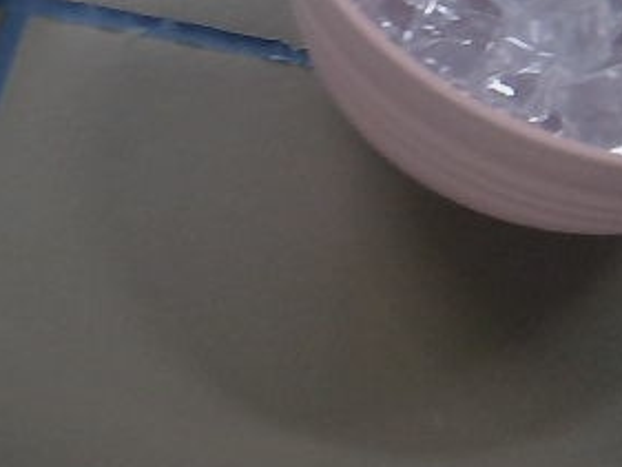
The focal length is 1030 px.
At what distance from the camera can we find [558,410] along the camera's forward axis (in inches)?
12.81

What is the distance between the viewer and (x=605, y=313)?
34.4 cm

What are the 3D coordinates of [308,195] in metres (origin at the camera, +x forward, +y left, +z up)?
(0.348, 0.001, 0.013)

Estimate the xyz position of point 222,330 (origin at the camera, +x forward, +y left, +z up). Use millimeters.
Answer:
(320, 27, -30)

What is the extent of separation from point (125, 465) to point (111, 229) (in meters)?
0.078

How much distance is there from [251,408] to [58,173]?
0.333 feet

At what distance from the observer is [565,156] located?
0.835 ft

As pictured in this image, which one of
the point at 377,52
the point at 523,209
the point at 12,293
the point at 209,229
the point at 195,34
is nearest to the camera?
the point at 377,52

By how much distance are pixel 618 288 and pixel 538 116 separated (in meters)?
0.080

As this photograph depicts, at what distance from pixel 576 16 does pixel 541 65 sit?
2.6 cm

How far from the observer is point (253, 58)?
372 millimetres

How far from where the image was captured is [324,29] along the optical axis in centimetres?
28.3

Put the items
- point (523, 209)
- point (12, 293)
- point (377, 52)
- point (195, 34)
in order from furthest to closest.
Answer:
point (195, 34), point (12, 293), point (523, 209), point (377, 52)

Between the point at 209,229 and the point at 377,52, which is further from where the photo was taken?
the point at 209,229

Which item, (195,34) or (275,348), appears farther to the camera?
(195,34)

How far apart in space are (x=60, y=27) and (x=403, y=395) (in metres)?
0.177

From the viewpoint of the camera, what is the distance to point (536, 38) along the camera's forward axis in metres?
0.317

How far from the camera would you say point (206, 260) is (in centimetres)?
33.0

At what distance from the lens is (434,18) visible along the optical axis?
31.3 centimetres

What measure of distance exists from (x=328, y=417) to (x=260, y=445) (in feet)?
0.075

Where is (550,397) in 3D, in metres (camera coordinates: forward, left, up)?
(0.327, -0.072, -0.050)

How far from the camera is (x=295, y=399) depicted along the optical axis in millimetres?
313

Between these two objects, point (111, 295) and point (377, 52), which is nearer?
point (377, 52)
